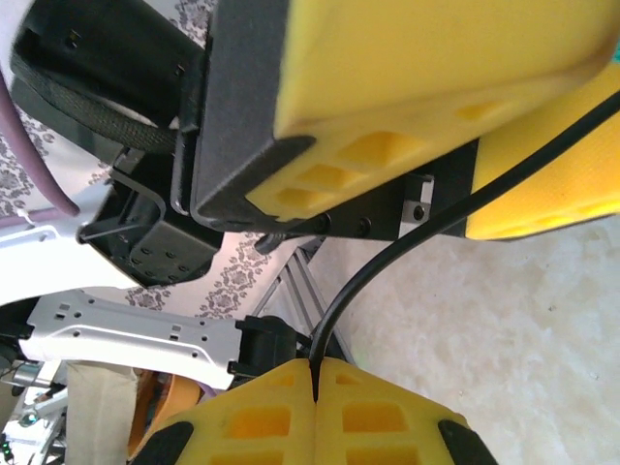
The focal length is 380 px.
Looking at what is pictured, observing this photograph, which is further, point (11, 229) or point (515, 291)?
point (515, 291)

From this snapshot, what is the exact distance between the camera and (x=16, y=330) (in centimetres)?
33.3

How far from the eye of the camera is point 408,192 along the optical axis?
0.467 feet

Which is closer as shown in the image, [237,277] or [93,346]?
[93,346]

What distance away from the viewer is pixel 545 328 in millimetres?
303

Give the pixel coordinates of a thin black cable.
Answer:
(387, 260)

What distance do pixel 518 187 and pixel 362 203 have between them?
44 mm

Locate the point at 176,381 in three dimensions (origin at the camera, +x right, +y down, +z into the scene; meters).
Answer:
(-0.213, 0.230, 0.604)

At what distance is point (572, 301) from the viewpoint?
296 millimetres

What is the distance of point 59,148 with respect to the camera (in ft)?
1.83

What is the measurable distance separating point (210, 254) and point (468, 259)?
28.9 centimetres

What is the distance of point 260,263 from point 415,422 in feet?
2.27

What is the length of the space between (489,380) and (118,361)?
342mm

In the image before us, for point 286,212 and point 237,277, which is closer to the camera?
point 286,212

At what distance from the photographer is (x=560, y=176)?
92 millimetres

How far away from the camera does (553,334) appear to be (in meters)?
0.30

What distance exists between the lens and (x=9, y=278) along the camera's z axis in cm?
25.8

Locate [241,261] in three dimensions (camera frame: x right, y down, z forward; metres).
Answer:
(-0.131, 0.047, 0.732)
